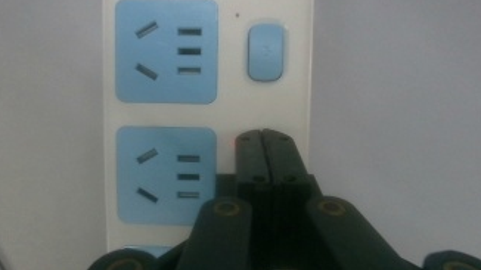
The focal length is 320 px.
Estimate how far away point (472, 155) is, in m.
0.134
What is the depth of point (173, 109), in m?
0.107
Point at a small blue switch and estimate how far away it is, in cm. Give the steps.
Location: (264, 50)
Opposite edges: (266, 24), (266, 81)
Apparent size = 81 - 24 = 57 px
Real size: about 1.8 cm
Depth = focal length * real size / apparent size = 320 * 1.8 / 57 = 10.1 cm
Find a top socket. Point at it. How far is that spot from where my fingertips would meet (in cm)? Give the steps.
Where the fingertips would meet: pixel (257, 152), depth: about 11.2 cm
Top socket: pixel (165, 50), depth: about 10.6 cm
Ahead = object depth - fingertip depth = 10.6 - 11.2 = -0.6 cm
Right of the fingertips: about -3.1 cm
Down from the fingertips: about -3.4 cm
Straight-line distance = sqrt(ahead^2 + right^2 + down^2) = sqrt((-0.6)^2 + (-3.1)^2 + (-3.4)^2) = 4.6 cm
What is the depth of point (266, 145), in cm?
9.0
